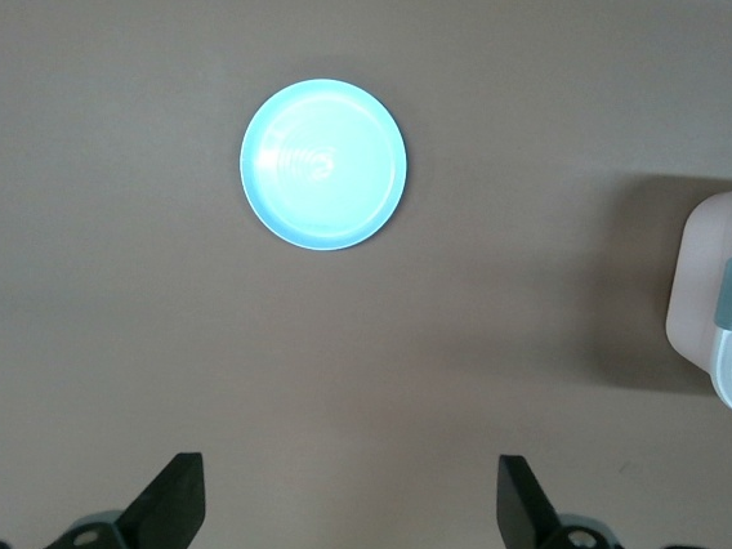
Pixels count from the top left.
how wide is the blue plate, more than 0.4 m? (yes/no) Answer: No.
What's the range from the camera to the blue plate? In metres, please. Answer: 0.562 m.
